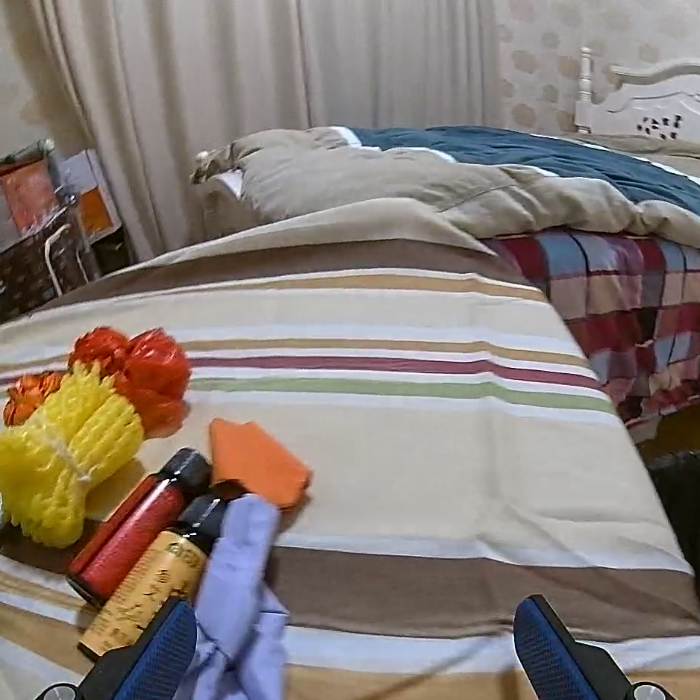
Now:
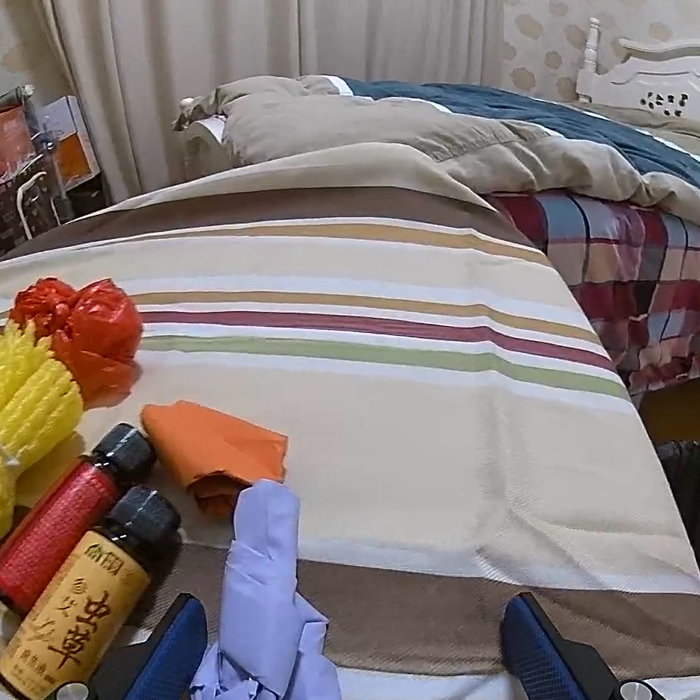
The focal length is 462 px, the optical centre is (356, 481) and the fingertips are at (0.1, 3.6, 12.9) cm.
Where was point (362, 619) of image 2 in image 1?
[382, 595]
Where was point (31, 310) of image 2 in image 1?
[91, 354]
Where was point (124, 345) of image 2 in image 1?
[176, 385]
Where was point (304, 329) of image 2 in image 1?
[327, 369]
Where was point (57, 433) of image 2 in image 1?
[122, 456]
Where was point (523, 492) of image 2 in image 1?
[518, 493]
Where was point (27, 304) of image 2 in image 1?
[87, 349]
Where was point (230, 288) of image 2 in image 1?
[261, 336]
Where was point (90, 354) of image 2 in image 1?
[147, 391]
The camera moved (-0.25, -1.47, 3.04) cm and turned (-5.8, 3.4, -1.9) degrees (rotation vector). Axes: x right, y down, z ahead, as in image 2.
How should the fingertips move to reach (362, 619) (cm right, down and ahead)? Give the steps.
Same point in image 1: (382, 595)
Lens distortion: small
Without the rotation = (382, 595) rotated by (5.8, -3.4, 1.9) degrees = (351, 547)
Parallax in y = 547 - 619 = -72 px
Pixels from centre = 547 - 481 = 66 px
Depth = (focal length * move down - pixels from centre * move ahead) / parallax = (462 * (-1.47) - 66 * 3.04) / (-72) = (-679.14 - 200.64) / (-72) = -879.78 / (-72) = 12.2 cm
Right of the camera ~ 0.2 cm
Down from the camera ~ 3.8 cm
Offset = (right, down, depth) - fingertips = (0.2, 3.8, 12.2) - (0.1, 3.6, 12.9) = (0.1, 0.2, -0.7) cm
If I closed now, would that point be between the fingertips? yes
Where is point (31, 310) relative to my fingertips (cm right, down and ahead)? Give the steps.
Same point in image 1: (91, 354)
Lens distortion: too large to triangulate
Depth by eye ~ 15.8 cm
Right of the camera ~ -14.5 cm
Down from the camera ~ -7.7 cm
Offset = (right, down, depth) - fingertips = (-14.5, -7.7, 15.8) - (0.1, 3.6, 12.9) = (-14.6, -11.3, 2.9) cm
If I closed now, would that point be between the fingertips? no
